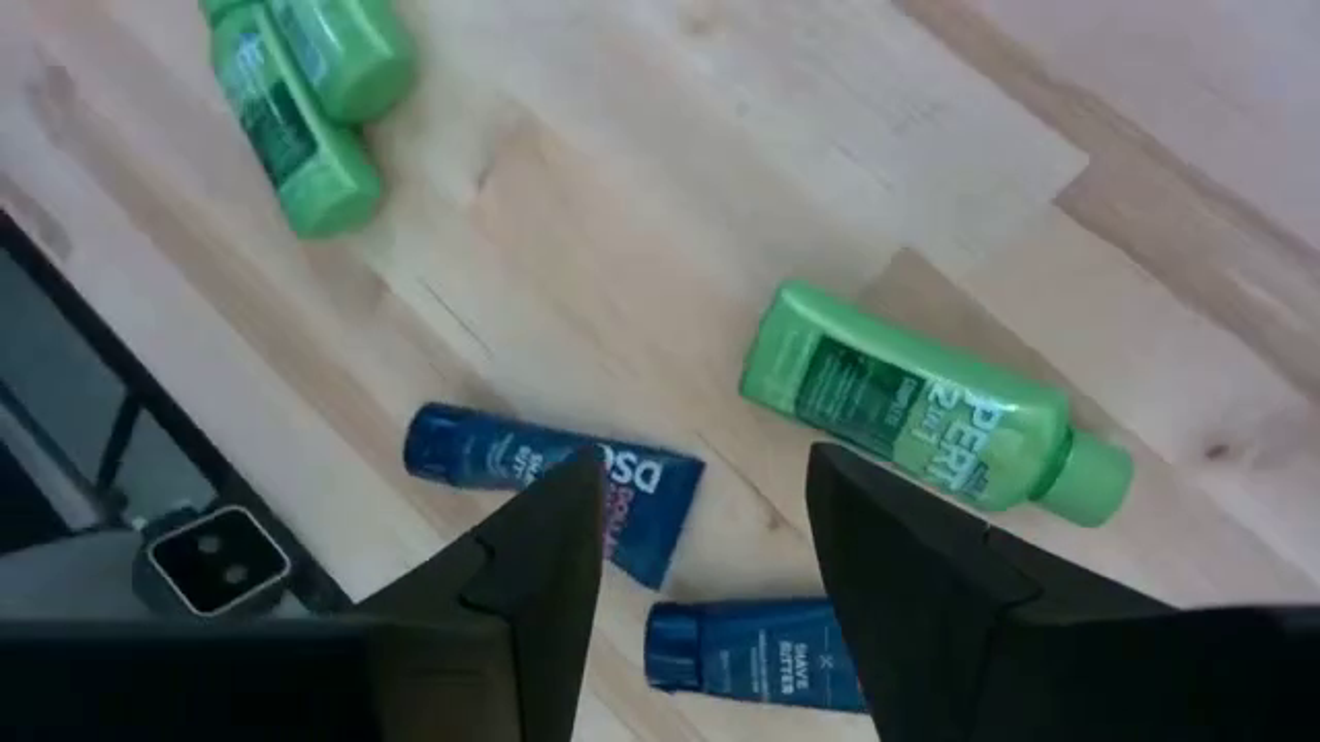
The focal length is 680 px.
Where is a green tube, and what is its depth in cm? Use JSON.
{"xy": [955, 421], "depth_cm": 16.7}
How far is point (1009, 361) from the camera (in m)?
0.183
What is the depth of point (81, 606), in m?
0.274
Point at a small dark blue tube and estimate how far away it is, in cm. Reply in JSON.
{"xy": [745, 650], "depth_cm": 21.1}
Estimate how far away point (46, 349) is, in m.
0.366
